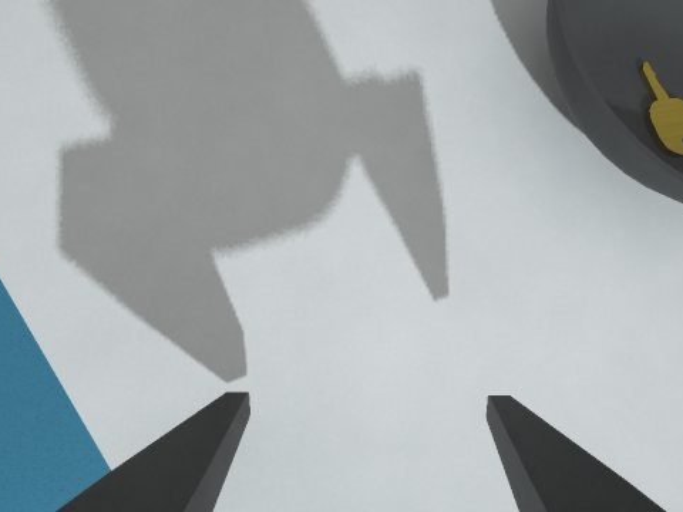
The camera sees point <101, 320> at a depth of 130 mm.
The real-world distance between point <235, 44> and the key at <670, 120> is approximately 178 mm.
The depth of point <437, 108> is 172 mm.
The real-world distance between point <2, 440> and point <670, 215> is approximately 1136 mm.
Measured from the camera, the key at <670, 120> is 184 mm away.
